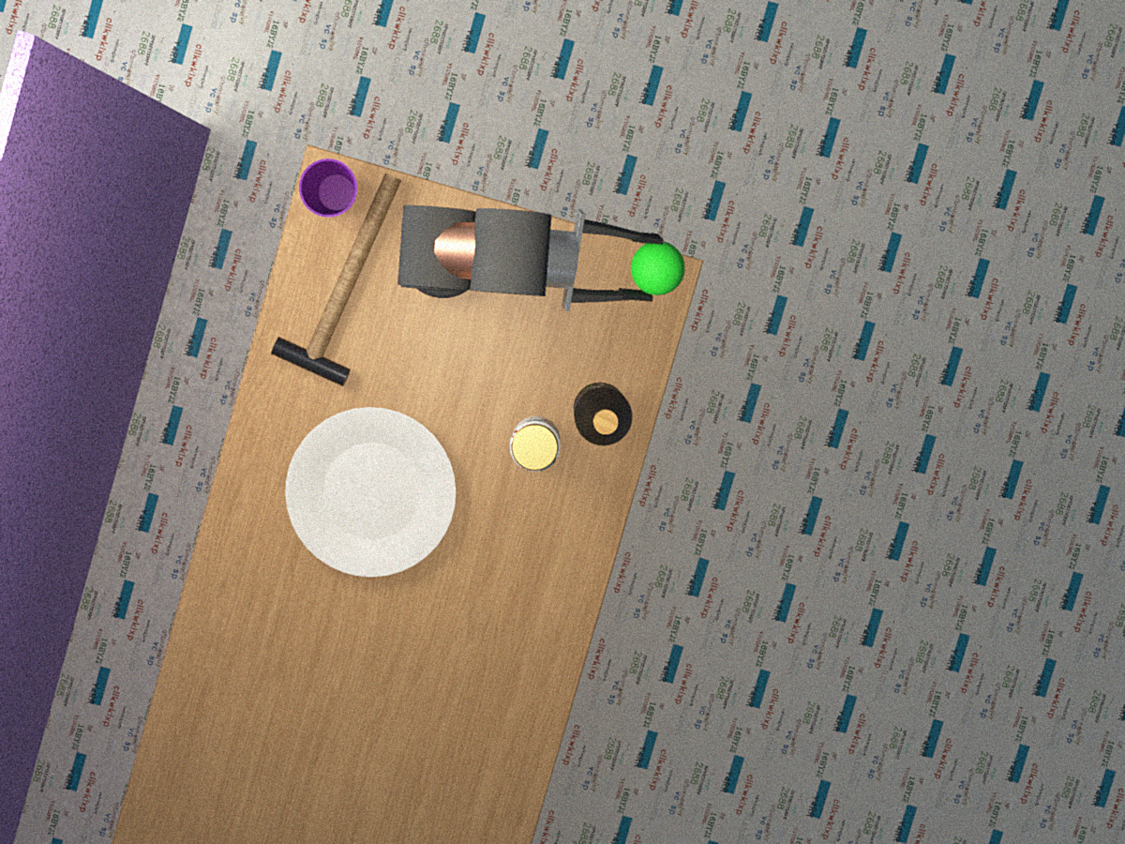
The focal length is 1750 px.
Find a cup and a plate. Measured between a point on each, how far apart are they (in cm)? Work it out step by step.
Cup: pixel (328, 188), depth ≈ 244.9 cm
Plate: pixel (370, 491), depth ≈ 247.5 cm
Difference in the image plane ≈ 42.9 cm
Depth difference = 247.5 - 244.9 = 2.6 cm
Distance = sqrt(difference in the image plane^2 + depth difference^2) = sqrt(42.9^2 + 2.6^2) = 43.0 cm
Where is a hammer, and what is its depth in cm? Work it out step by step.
Pixel: (340, 294)
Edges: (306, 370), (394, 177)
Size in the image = sqrt((394 - 306)^2 + (370 - 177)^2) = 212 px
True size ≈ 29.4 cm
Distance = focal length * true size / size in the image = 1750 * 29.4 / 212 = 242.7 cm
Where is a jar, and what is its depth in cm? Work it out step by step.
Pixel: (535, 444)
Edges: (535, 416), (535, 471)
Size in the image = 471 - 416 = 55 px
True size ≈ 7.4 cm
Distance = focal length * true size / size in the image = 1750 * 7.4 / 55 = 235.5 cm
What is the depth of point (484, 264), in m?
1.98
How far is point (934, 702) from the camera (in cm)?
312.1
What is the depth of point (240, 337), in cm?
307.8
